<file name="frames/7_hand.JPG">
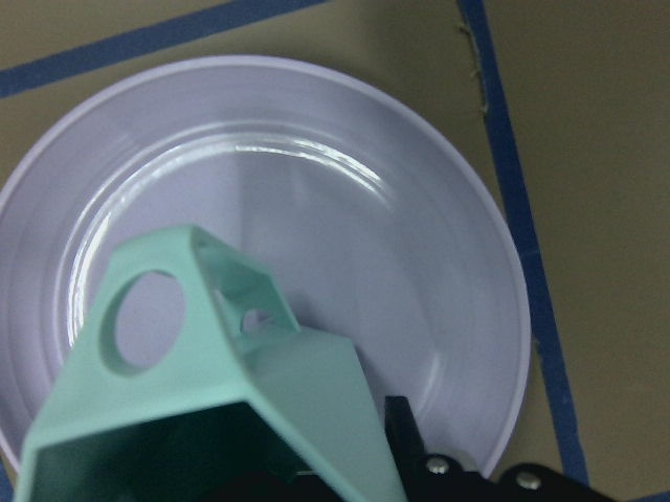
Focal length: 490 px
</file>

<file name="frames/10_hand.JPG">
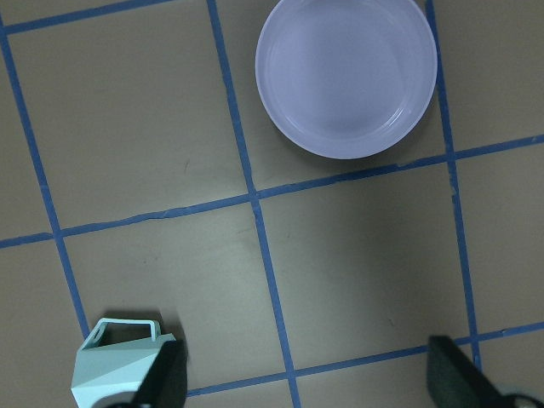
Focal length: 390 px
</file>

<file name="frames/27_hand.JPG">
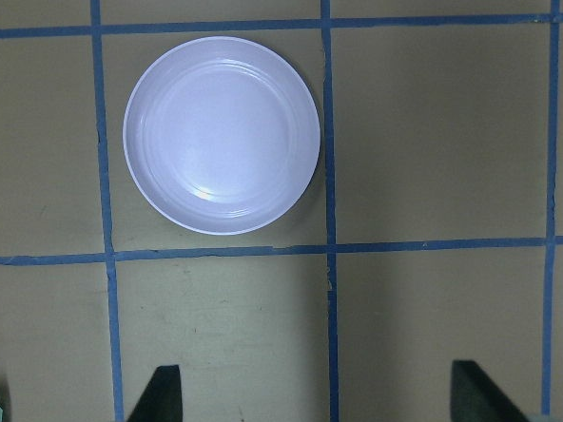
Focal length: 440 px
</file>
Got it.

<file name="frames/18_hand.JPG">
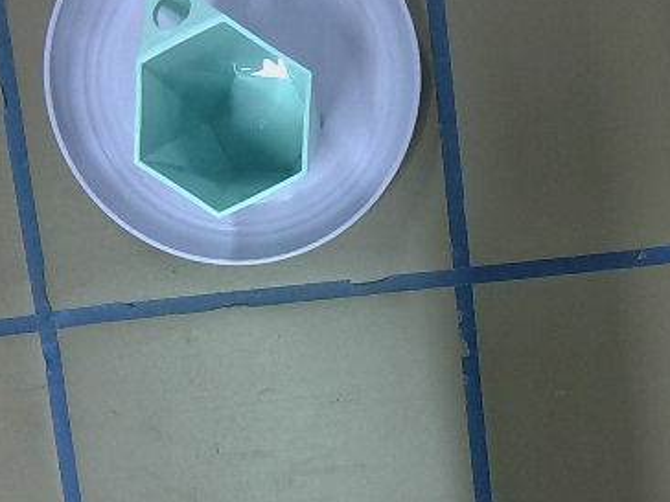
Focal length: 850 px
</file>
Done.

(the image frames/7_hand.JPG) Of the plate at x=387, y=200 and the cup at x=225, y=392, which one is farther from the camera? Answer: plate
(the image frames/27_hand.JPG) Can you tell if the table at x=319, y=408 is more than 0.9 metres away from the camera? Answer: No
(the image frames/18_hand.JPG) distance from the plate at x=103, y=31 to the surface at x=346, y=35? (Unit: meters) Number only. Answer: 0.133
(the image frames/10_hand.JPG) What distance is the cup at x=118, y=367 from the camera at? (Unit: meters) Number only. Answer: 0.438
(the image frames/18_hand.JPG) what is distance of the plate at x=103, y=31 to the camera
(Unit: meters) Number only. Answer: 0.478
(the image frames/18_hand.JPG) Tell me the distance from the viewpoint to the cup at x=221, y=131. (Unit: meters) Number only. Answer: 0.482
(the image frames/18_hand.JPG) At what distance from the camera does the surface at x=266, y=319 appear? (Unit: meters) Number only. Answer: 0.498
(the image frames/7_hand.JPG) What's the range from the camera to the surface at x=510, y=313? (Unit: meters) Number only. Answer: 0.175
